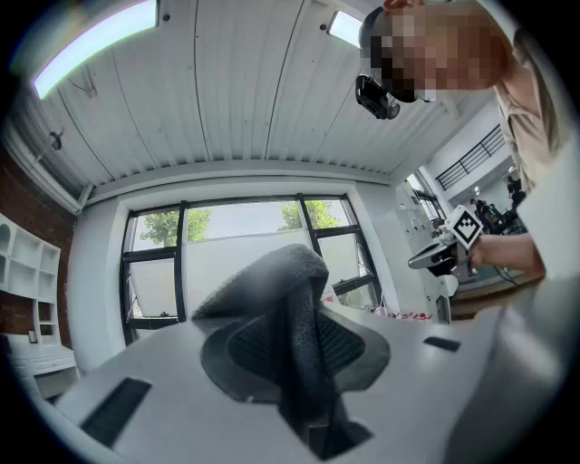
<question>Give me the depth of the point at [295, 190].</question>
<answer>Its depth is about 2.02 m.</answer>
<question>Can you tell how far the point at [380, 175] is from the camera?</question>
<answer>Looks like 2.40 m.</answer>
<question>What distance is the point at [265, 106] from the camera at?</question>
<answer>It's roughly 1.06 m from the lens.</answer>
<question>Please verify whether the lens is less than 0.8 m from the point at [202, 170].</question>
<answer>No</answer>
